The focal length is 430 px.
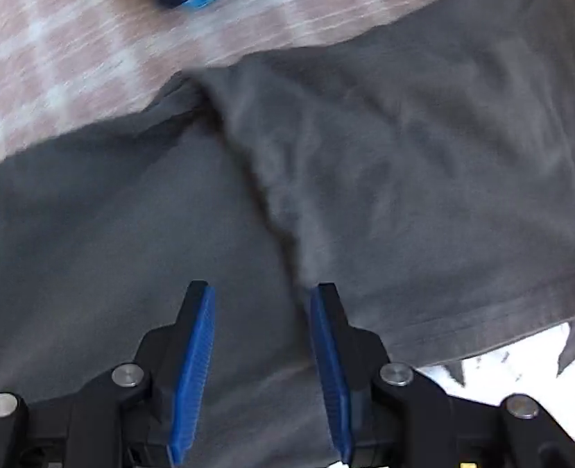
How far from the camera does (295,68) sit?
201 mm

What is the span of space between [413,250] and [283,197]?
6.7 cm

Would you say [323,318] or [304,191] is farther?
[304,191]

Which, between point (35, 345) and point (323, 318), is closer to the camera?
point (323, 318)

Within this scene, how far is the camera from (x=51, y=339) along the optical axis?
201 mm

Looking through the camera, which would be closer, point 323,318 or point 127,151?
point 323,318

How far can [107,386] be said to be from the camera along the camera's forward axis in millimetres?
77

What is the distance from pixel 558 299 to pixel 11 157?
1.038 ft

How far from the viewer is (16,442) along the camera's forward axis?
6.2 cm

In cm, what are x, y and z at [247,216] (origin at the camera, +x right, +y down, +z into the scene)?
(-1.9, -0.8, 20.1)

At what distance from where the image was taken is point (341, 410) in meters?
0.080

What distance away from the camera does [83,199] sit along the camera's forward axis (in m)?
0.204

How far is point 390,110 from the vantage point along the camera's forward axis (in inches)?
7.81

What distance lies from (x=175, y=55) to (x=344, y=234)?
0.130 meters

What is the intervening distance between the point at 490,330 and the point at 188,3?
23.8 centimetres

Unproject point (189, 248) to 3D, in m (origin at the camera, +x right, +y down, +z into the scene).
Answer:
(-0.047, 0.008, 0.201)

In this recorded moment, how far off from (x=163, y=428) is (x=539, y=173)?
0.694ft

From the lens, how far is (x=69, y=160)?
0.671ft

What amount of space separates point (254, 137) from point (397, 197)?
0.074 m

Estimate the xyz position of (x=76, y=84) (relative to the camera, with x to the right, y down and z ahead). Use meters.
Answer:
(-0.120, -0.083, 0.209)

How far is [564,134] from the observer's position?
19.8cm
